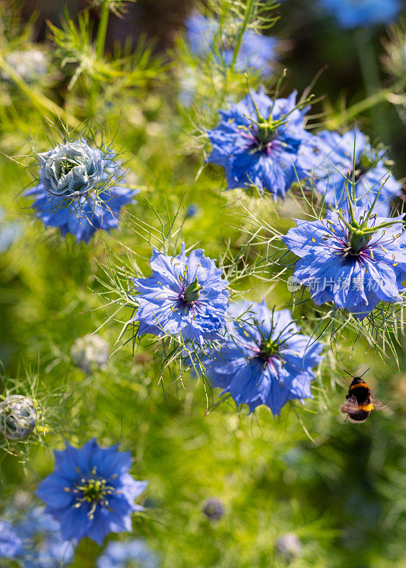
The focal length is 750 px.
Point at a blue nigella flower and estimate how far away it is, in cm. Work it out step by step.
Position in the image: (264, 358)
Edges: (227, 326), (310, 397)
Apparent span = sqrt((310 - 227)**2 + (397 - 326)**2) = 109 px
Actual span ~ 3.8 cm
Distance = focal length * actual span / apparent span = 750 * 3.8 / 109 = 26.1 cm
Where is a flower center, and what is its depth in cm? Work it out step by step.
Position in the image: (92, 493)
Edges: (75, 498), (111, 485)
Apparent span = sqrt((111 - 75)**2 + (498 - 485)**2) = 38 px
Actual span ~ 1.4 cm
Distance = focal length * actual span / apparent span = 750 * 1.4 / 38 = 27.6 cm
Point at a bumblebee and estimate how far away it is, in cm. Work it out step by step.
Position in the image: (358, 400)
Edges: (358, 423), (367, 369)
Apparent span = sqrt((367 - 358)**2 + (423 - 369)**2) = 55 px
Actual span ~ 1.8 cm
Distance = focal length * actual span / apparent span = 750 * 1.8 / 55 = 24.5 cm
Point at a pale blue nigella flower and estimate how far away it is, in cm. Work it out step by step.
Position in the image: (263, 144)
Edges: (209, 130), (313, 158)
Apparent span = sqrt((313 - 209)**2 + (158 - 130)**2) = 108 px
Actual span ~ 3.9 cm
Distance = focal length * actual span / apparent span = 750 * 3.9 / 108 = 27.1 cm
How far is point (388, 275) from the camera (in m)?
0.232
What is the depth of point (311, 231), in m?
0.236
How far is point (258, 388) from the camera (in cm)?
25.1
